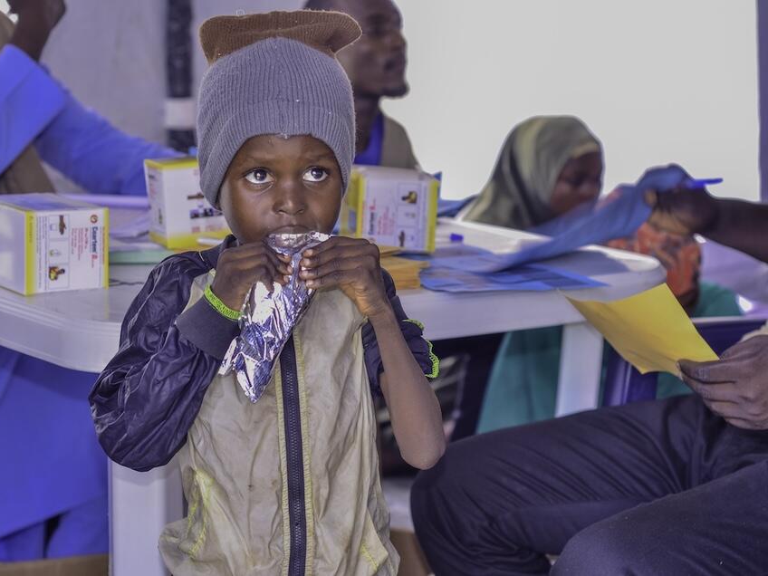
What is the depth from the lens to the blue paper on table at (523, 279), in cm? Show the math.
Edges: (422, 286), (602, 282)
Actual size across the line of sight: about 19.9 cm
Size in pixels = sqrt((602 - 422)^2 + (286 - 282)^2) = 180 px
Focal length: about 2040 px
Depth = focal length * actual size / size in pixels = 2040 * 19.9 / 180 = 225.5 cm
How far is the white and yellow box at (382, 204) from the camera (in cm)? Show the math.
Edges: (341, 209), (437, 209)
Actual size across the line of sight: about 11.3 cm
Size in pixels = 437 - 341 = 96 px
Depth = focal length * actual size / size in pixels = 2040 * 11.3 / 96 = 240.1 cm
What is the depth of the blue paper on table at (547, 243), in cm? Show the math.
Edges: (445, 266), (648, 192)
Actual size across the line of sight: about 26.6 cm
Size in pixels = sqrt((648 - 445)^2 + (266 - 192)^2) = 216 px
Depth = focal length * actual size / size in pixels = 2040 * 26.6 / 216 = 251.2 cm
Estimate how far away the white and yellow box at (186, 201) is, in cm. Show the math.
Edges: (187, 157), (187, 250)
Actual size across the line of sight: about 10.5 cm
Size in pixels = 250 - 157 = 93 px
Depth = focal length * actual size / size in pixels = 2040 * 10.5 / 93 = 230.3 cm
